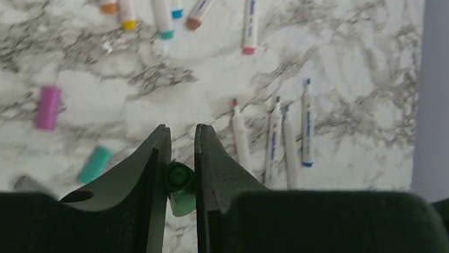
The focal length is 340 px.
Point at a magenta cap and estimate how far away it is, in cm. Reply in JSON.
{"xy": [49, 106], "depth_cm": 23.5}
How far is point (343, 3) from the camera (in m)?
0.474
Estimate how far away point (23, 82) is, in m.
0.231
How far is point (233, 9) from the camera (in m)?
0.346
